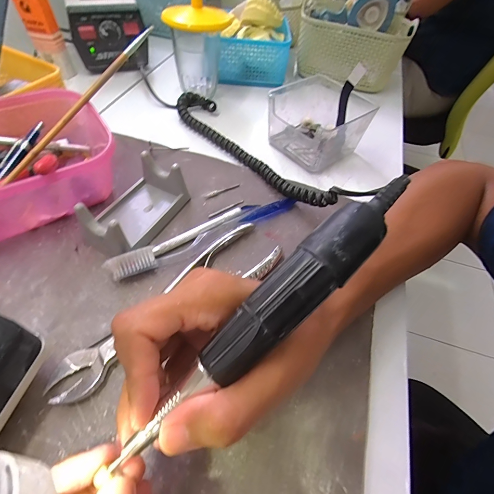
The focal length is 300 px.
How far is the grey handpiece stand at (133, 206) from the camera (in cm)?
27.7
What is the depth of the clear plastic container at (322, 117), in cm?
37.2
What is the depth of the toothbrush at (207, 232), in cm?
27.6
